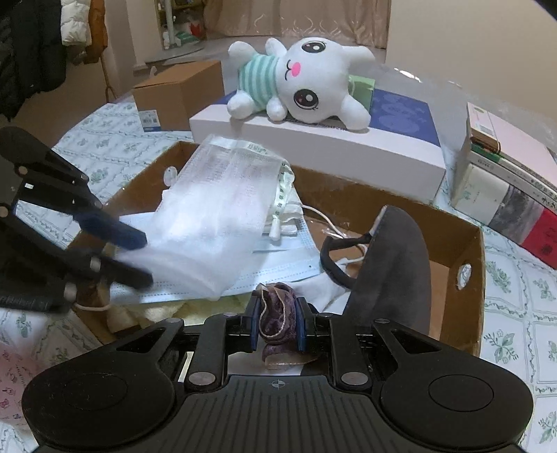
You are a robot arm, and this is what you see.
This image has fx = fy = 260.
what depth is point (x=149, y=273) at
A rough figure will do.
162mm
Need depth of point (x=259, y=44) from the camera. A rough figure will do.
1267mm
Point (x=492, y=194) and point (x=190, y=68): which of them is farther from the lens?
Point (x=190, y=68)
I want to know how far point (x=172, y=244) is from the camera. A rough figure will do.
182mm
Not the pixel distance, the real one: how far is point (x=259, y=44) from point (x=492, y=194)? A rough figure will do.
1583mm
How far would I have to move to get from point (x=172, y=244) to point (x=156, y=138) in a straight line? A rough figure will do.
352mm
